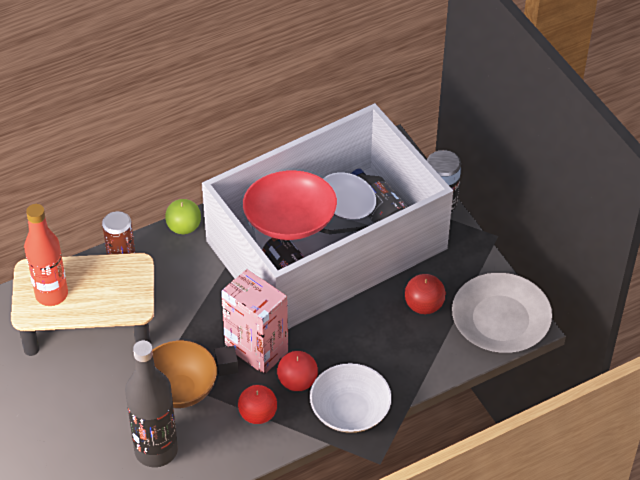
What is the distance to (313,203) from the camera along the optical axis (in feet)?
10.27

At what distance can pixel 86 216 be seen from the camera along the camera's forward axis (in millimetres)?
4224

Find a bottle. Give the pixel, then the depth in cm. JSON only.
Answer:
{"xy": [44, 259], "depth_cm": 290.6}

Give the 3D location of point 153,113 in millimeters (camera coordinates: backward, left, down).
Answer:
(-4449, 441, -335)

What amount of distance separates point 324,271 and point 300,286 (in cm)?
5.2

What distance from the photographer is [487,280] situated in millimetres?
3138

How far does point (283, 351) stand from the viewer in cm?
303.5

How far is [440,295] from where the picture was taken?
3070 mm

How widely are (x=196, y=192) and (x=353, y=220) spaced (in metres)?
1.10

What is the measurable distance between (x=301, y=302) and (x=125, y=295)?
12.51 inches

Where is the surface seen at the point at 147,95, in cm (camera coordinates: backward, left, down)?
(-449.1, 46.1, -38.6)

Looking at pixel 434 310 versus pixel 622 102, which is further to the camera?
pixel 622 102

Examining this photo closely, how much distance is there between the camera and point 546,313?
3.09 meters

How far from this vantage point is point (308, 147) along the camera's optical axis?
3173mm

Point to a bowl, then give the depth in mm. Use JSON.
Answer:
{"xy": [350, 397], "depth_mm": 2988}

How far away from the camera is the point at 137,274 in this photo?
3056 millimetres

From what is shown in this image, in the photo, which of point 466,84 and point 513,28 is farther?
point 466,84

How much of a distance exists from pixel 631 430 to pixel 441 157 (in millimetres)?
634

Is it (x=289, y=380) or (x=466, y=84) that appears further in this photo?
(x=466, y=84)
